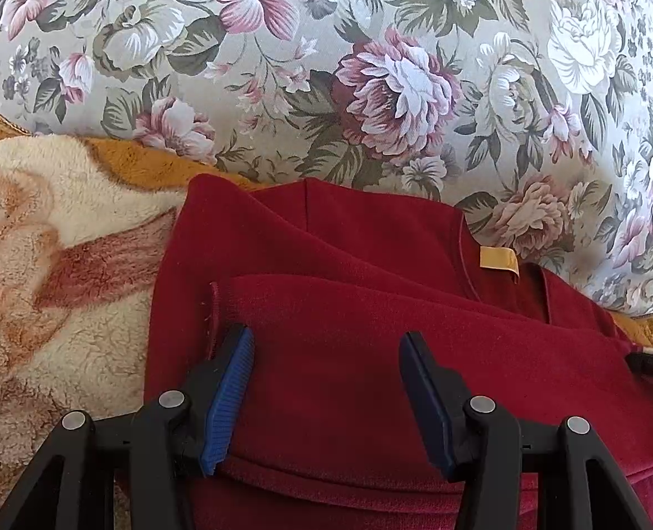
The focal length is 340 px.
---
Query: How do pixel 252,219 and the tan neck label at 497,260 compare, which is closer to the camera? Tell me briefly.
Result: I'd say pixel 252,219.
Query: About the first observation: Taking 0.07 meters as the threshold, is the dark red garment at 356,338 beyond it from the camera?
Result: yes
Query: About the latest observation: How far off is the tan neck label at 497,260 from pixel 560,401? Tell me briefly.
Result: Somewhere around 0.124 meters.
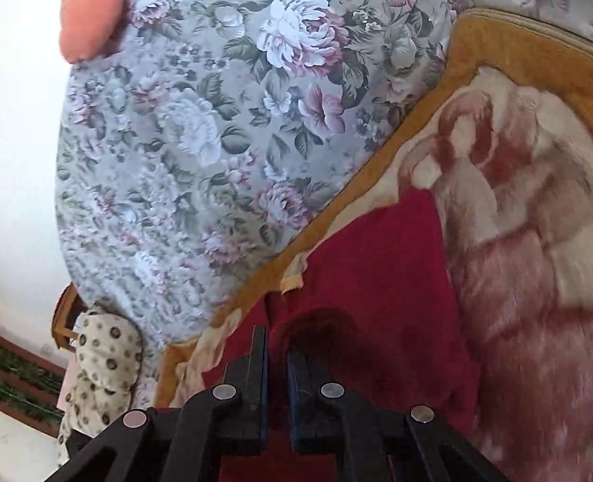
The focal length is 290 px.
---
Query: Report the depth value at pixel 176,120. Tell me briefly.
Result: Somewhere near 0.414 meters.
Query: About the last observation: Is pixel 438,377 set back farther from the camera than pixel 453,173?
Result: no
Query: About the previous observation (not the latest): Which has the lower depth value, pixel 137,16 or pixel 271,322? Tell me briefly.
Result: pixel 271,322
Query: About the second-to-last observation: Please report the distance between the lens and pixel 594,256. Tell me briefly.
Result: Its depth is about 0.267 meters.
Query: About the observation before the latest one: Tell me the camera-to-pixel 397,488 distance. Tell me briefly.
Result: It's about 0.090 meters away.
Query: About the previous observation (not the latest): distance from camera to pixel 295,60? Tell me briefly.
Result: Pixel 295,60 sits about 0.183 meters away.
